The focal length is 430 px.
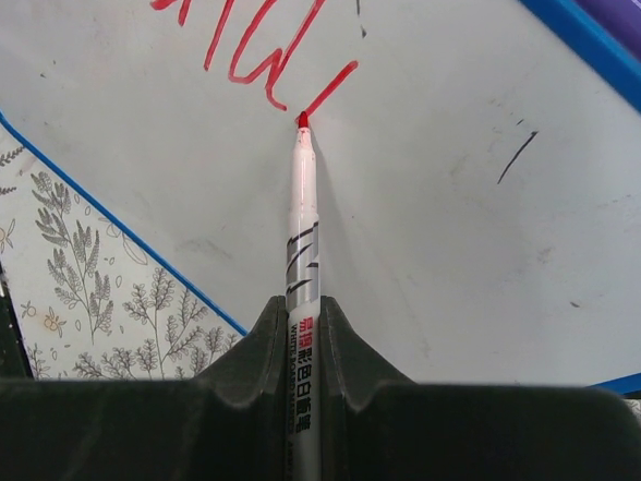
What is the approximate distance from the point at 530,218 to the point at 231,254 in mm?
134

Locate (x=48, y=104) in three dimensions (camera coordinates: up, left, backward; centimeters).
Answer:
(6.7, 13.3, -20.6)

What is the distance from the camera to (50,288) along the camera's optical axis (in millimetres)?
257

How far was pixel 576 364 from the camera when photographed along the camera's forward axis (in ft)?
0.49

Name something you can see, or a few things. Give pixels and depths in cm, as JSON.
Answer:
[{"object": "white marker", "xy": [300, 242], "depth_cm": 12.6}]

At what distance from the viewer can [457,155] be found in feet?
0.42

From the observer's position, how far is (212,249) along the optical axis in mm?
215

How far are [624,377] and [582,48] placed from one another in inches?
4.30

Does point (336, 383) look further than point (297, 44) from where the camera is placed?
No

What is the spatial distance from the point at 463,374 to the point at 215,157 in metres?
0.14

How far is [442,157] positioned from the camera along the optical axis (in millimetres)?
130

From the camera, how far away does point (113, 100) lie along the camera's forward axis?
0.603 ft

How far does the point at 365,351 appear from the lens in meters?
0.09

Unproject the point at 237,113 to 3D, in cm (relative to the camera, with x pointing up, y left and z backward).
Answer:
(4.6, 3.1, -15.7)

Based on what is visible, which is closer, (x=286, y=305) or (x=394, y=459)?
(x=394, y=459)

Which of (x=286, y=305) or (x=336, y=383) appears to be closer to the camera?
(x=336, y=383)

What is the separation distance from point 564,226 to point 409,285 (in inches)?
2.32

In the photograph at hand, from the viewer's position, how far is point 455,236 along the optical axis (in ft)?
0.47
